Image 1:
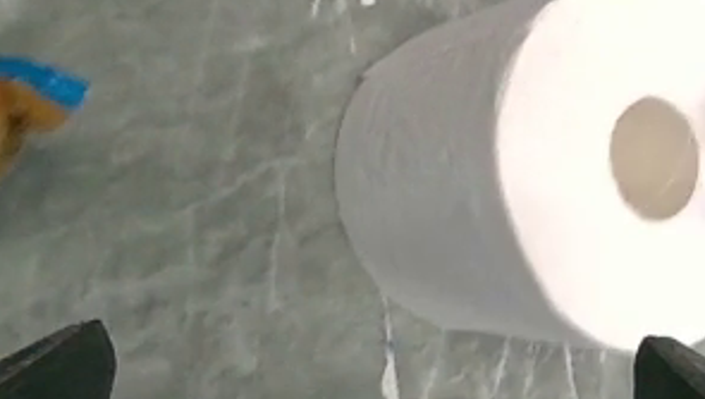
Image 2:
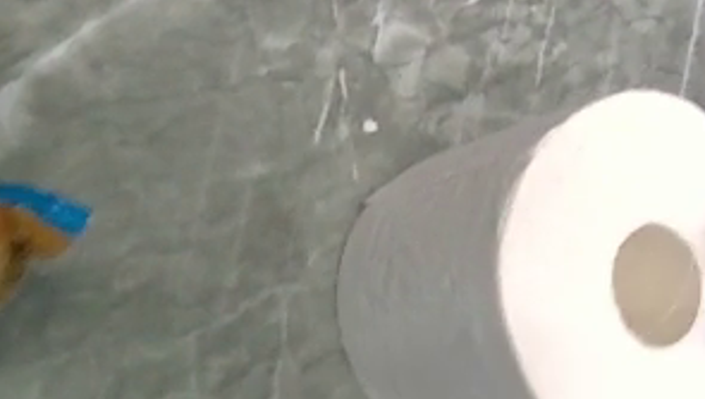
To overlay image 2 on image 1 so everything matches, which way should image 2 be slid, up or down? up
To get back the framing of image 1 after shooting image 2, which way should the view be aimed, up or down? down
